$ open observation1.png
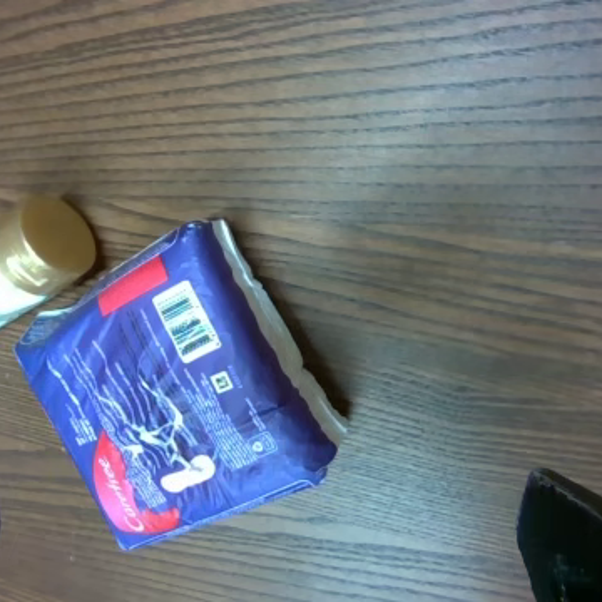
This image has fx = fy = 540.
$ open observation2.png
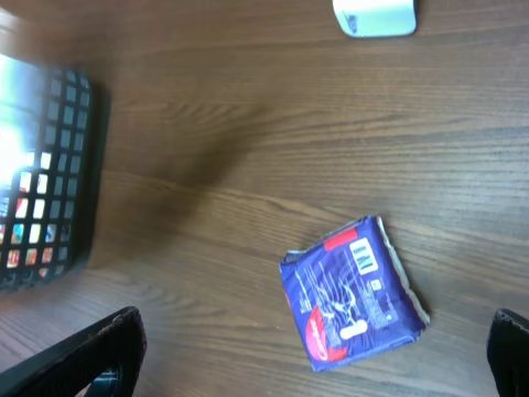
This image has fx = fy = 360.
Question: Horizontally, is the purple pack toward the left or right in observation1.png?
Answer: left

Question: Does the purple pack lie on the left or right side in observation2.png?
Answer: right

